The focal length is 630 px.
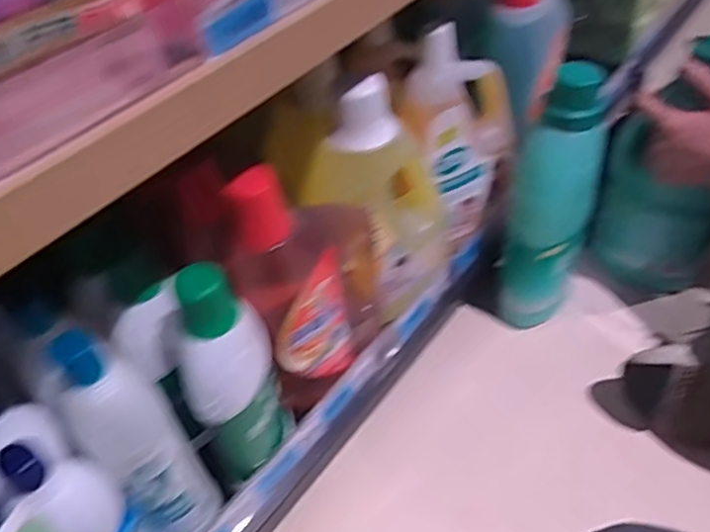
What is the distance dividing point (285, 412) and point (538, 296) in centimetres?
35.6

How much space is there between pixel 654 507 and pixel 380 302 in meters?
0.40

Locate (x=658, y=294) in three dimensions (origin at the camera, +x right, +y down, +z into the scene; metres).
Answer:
(0.403, 0.037, 0.833)

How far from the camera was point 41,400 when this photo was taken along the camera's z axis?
47.9 cm

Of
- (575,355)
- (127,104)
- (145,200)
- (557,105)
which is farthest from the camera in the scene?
(575,355)

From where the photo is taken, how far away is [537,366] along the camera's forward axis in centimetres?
80.6

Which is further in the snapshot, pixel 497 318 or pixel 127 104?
pixel 497 318

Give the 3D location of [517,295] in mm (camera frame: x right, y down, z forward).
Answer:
(206, 37, 794)

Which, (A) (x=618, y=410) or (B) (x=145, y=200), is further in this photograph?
(A) (x=618, y=410)

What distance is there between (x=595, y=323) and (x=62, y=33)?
717 millimetres

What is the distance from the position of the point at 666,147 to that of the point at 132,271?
1.877ft

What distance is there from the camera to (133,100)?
0.35m

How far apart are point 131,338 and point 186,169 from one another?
145mm

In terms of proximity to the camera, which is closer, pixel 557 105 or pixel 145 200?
pixel 145 200

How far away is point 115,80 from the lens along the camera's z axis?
13.16 inches

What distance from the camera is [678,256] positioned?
777mm

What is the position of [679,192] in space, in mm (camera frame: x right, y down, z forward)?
(370, -84, 714)

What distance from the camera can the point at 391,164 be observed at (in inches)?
25.81

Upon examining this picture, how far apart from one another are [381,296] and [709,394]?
0.34 m

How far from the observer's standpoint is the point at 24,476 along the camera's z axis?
387 millimetres

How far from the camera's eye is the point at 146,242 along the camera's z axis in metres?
0.51

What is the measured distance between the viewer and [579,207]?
0.69 meters

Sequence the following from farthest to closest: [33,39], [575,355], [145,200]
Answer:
[575,355] → [145,200] → [33,39]
